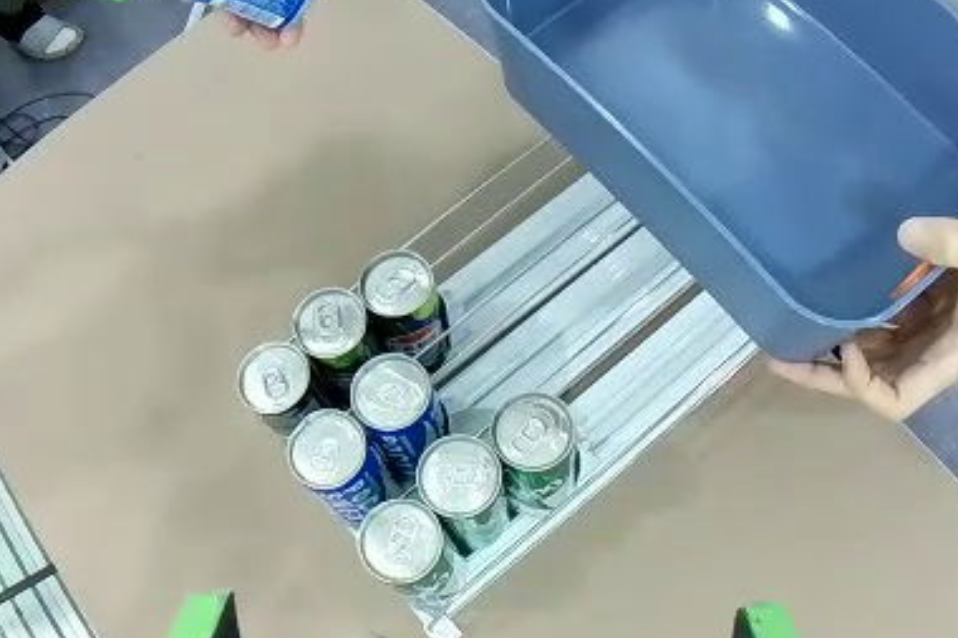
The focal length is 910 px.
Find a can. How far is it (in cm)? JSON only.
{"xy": [334, 460], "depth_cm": 55.5}
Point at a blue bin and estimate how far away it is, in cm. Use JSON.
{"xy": [760, 81], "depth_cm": 51.1}
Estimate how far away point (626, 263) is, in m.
0.734
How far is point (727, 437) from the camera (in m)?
0.676
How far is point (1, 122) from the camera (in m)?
2.031
